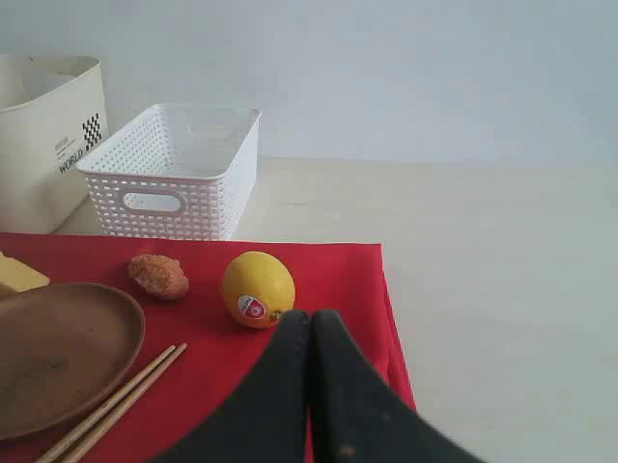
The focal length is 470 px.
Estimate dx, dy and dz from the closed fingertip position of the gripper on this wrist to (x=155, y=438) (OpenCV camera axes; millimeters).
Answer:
(-97, 109, 183)

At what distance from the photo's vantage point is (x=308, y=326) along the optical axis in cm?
10.5

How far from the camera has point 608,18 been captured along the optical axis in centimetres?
58.0

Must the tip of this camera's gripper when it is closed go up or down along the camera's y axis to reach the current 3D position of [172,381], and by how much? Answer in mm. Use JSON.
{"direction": "down", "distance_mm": 87}

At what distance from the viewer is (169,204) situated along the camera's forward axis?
17.99 inches

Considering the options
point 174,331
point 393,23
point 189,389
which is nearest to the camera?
point 189,389

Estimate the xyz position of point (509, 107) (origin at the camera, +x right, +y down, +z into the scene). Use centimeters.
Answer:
(27.3, -14.1, 64.6)

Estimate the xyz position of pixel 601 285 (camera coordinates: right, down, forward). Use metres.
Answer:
(0.277, 0.070, 0.452)

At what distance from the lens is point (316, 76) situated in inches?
25.25

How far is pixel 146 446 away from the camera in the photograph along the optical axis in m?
0.30

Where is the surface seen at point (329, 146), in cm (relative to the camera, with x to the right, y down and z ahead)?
(3.3, -9.6, 69.2)

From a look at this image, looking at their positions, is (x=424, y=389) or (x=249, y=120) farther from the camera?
(x=249, y=120)

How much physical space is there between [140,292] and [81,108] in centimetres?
24.6

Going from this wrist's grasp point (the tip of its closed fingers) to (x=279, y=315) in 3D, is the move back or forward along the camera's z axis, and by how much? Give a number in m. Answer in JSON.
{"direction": "forward", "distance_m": 0.249}

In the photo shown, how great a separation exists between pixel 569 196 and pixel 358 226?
0.28m

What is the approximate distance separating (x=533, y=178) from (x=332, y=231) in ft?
1.03

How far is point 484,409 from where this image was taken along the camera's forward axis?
1.089 feet

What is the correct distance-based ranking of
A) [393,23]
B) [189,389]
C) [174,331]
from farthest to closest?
[393,23] → [174,331] → [189,389]

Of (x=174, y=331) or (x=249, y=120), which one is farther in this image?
(x=249, y=120)

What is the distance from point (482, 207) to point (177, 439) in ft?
1.41

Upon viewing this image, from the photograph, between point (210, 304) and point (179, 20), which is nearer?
point (210, 304)

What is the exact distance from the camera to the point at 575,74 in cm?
61.7

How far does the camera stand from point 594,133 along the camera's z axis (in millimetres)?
656

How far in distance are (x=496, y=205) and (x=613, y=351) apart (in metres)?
0.24

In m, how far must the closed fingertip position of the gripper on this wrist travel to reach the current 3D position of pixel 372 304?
0.28

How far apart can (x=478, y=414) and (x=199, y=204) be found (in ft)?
0.96

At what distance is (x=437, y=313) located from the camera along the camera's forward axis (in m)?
0.41
